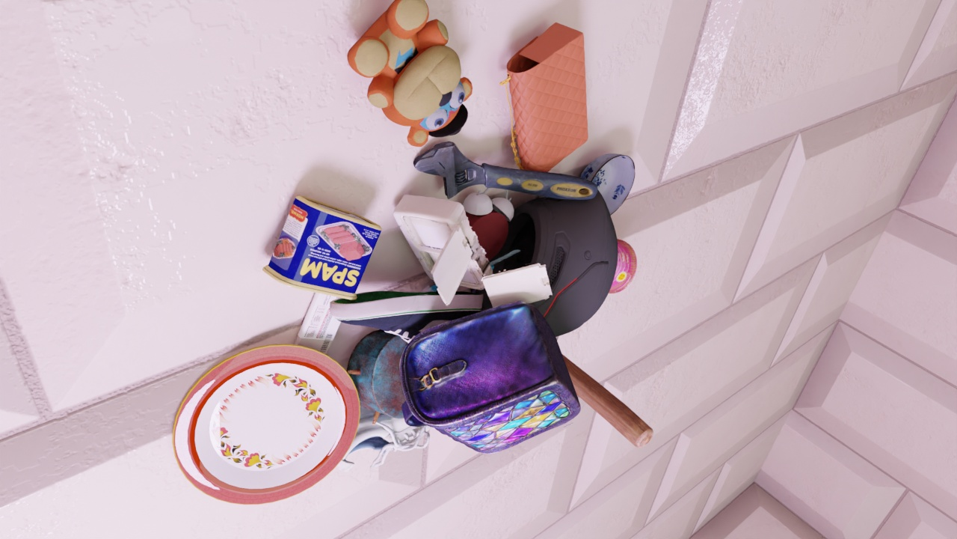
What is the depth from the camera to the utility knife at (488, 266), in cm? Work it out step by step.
Opposite edges: (432, 290), (520, 251)
Physical size across the line of sight ≈ 13.5 cm
Size in pixels = √((520 - 432)² + (290 - 251)²) = 96 px
Focal length ≈ 690 px
Distance = focal length × physical size / size in pixels = 690 × 13.5 / 96 = 97.0 cm
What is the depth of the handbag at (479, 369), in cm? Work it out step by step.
Opposite edges: (403, 410), (564, 356)
Physical size across the line of sight ≈ 22.1 cm
Size in pixels = √((564 - 403)² + (410 - 356)²) = 170 px
Distance = focal length × physical size / size in pixels = 690 × 22.1 / 170 = 89.7 cm
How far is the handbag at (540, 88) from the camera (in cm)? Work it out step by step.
Opposite edges: (542, 32), (549, 171)
Physical size across the line of sight ≈ 18.1 cm
Size in pixels = √((549 - 542)² + (171 - 32)²) = 139 px
Distance = focal length × physical size / size in pixels = 690 × 18.1 / 139 = 89.8 cm
